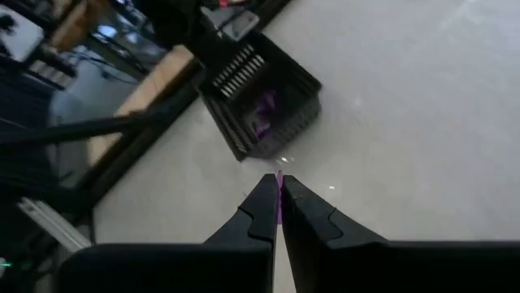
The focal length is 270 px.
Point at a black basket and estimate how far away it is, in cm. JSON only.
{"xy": [258, 89], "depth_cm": 37.0}
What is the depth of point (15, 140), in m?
0.35
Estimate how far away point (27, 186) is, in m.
0.40
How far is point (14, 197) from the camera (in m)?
0.40
